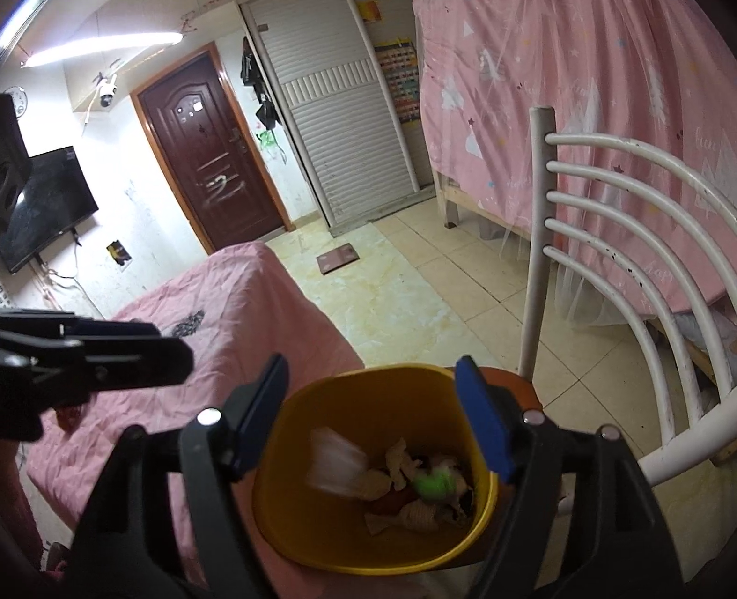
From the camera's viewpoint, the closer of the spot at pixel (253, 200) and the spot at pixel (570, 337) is the spot at pixel (570, 337).
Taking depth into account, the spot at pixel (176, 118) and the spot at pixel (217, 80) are 0.51 metres apart.
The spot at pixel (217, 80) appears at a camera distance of 1.73 metres.
